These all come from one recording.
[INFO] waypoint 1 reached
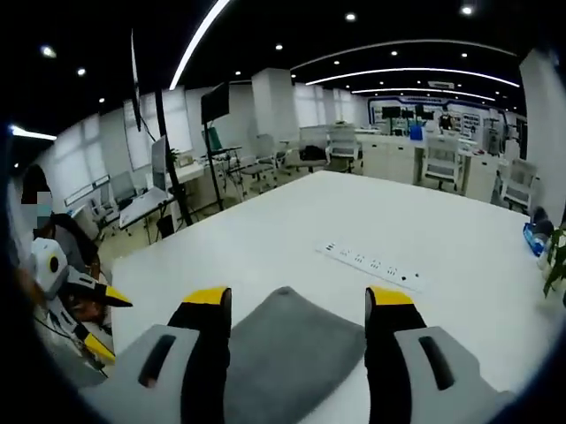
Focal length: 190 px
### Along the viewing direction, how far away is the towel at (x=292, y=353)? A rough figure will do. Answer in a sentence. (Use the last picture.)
That's 22 cm.

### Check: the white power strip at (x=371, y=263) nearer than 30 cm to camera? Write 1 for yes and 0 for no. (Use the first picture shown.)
0

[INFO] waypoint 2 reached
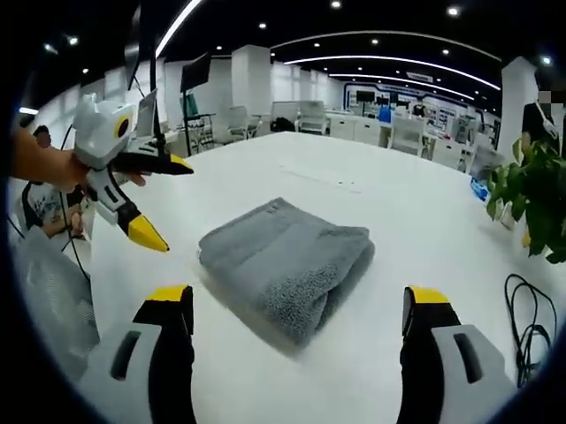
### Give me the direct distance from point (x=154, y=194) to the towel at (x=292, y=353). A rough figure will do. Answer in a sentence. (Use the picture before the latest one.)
They're about 86 cm apart.

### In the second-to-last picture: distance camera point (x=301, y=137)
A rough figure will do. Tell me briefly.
Roughly 291 cm.

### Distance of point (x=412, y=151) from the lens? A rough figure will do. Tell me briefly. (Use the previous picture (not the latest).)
203 cm, roughly.

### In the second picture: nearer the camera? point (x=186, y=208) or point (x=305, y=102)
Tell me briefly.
Point (x=186, y=208), by the look of it.

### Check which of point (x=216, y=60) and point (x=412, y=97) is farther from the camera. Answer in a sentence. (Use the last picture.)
Point (x=412, y=97) is the farther one.

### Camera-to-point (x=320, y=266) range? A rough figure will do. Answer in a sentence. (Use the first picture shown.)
It's roughly 41 cm from the lens.

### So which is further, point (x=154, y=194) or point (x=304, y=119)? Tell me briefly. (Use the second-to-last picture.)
Point (x=304, y=119), I'd say.

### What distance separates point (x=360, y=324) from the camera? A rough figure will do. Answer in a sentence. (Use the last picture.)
I'd estimate 17 cm.

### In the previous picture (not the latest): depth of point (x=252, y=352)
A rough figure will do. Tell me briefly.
Roughly 23 cm from the viewpoint.

